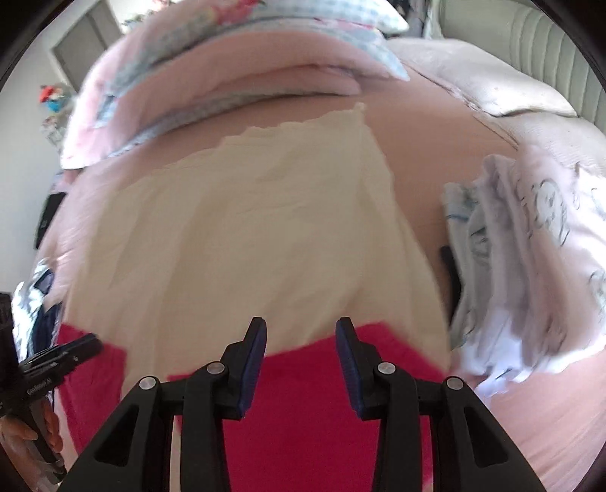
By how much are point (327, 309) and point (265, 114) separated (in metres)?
0.38

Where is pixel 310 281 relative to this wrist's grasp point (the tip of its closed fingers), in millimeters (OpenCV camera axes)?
(6, -20, 55)

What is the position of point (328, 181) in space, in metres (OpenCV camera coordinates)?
(0.029, -0.080, 0.231)

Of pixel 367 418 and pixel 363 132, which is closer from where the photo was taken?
pixel 367 418

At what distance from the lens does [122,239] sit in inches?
11.24

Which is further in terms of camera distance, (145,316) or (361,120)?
(361,120)

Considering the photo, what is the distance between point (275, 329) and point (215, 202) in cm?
17.0

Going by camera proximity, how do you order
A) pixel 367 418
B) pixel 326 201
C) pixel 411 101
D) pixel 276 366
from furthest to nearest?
pixel 411 101 → pixel 326 201 → pixel 276 366 → pixel 367 418

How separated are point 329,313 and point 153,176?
16.00 inches

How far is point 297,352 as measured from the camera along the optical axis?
0.512 ft

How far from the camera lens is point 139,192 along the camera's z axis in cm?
34.5

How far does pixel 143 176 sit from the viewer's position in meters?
0.38

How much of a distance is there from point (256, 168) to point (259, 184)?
34mm

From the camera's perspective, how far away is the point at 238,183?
0.872 ft

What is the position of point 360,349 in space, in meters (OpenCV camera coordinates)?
(0.025, 0.037, 0.090)

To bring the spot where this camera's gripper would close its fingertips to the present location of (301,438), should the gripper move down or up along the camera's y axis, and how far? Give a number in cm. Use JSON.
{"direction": "down", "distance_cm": 8.6}

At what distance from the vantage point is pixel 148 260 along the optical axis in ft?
0.79

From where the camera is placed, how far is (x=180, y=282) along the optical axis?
0.21 m

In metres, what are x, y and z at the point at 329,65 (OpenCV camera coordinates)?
(0.057, -0.389, 0.345)

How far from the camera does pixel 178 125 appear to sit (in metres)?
0.45

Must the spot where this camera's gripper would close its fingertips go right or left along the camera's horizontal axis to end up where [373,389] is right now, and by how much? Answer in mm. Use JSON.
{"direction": "right", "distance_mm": 24}

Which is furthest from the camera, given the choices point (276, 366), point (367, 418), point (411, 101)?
point (411, 101)

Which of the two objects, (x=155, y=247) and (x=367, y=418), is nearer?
(x=367, y=418)

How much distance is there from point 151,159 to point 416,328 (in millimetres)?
574

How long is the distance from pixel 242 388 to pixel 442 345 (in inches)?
5.43

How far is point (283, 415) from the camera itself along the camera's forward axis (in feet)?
0.45

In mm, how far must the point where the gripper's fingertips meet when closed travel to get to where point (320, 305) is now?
46
